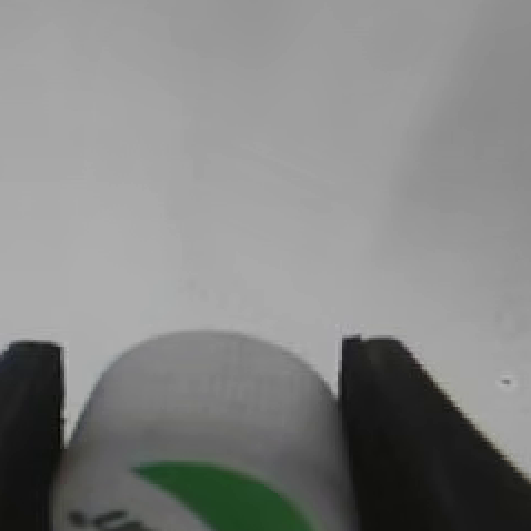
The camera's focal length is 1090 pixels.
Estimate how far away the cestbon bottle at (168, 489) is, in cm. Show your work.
Real size: about 2.7 cm
Endpoints: (52, 489), (352, 489)
Apparent size = 352 - 52 = 300 px
Distance = focal length * real size / apparent size = 1090 * 2.7 / 300 = 9.8 cm
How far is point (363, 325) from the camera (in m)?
0.151
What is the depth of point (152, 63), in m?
0.146
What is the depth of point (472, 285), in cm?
14.7
